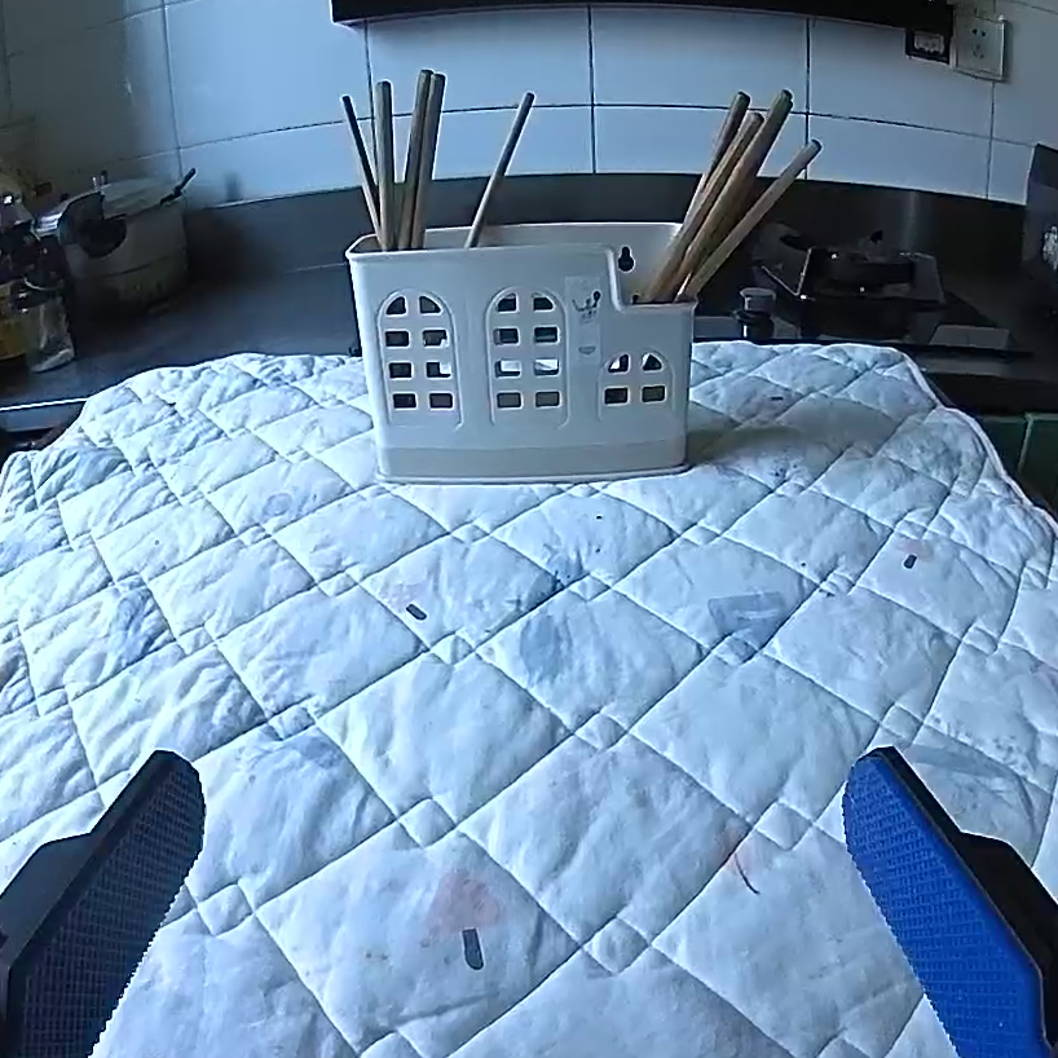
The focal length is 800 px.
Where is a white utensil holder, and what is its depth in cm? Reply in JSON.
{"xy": [516, 357], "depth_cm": 43.8}
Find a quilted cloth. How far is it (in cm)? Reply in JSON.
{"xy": [523, 1005], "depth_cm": 20.3}
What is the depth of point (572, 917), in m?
0.230
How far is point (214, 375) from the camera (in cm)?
68.1
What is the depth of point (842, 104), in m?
1.013
